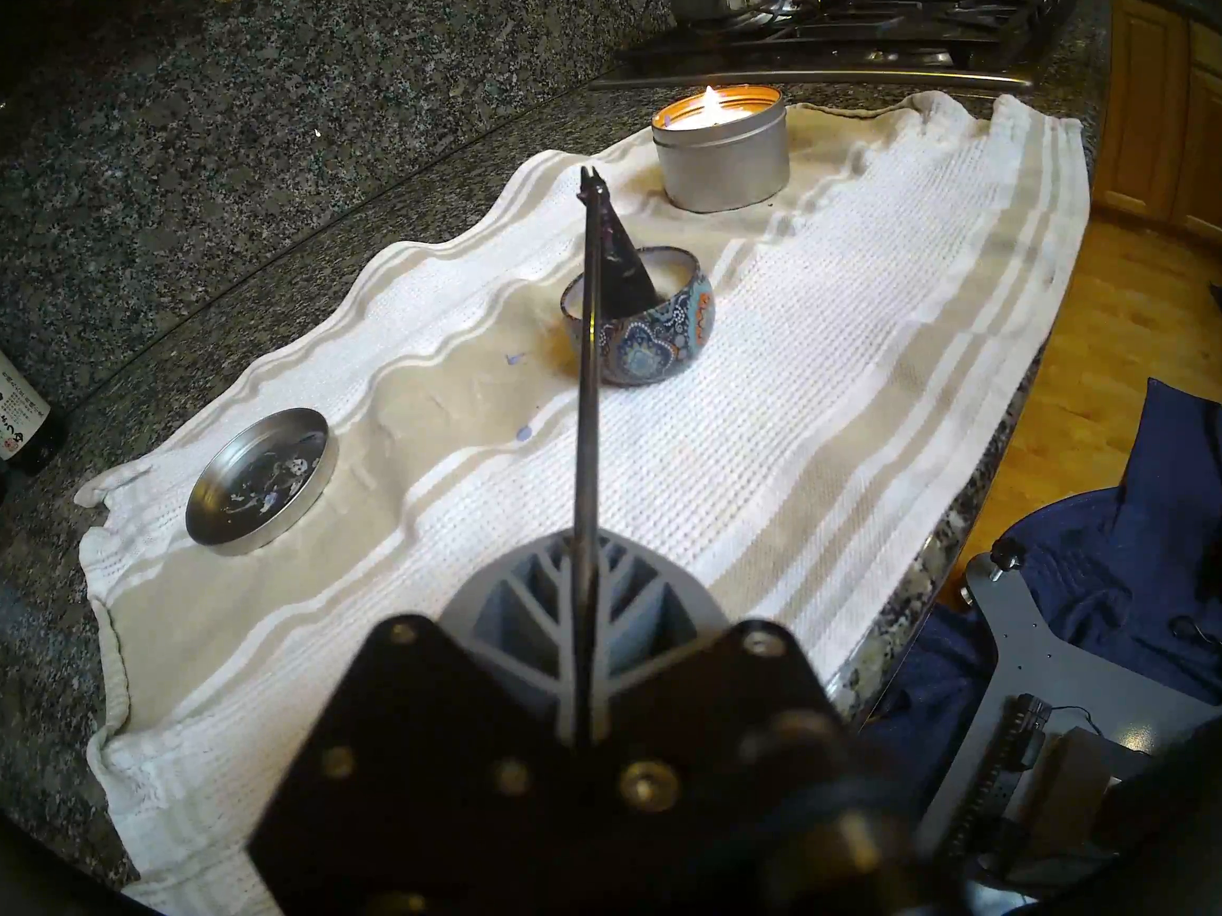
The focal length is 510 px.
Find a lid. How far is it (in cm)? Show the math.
Pixel: (270, 471)
Endpoints: (195, 540), (327, 424)
Apparent span = √((327 − 195)² + (540 − 424)²) = 176 px
Physical span ≈ 8.1 cm
Depth = focal length × physical span / apparent span = 510 × 8.1 / 176 = 23.5 cm
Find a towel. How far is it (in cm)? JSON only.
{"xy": [888, 297], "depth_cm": 20.4}
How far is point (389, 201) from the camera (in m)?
0.551
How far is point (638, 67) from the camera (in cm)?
64.8
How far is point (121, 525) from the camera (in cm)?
24.5
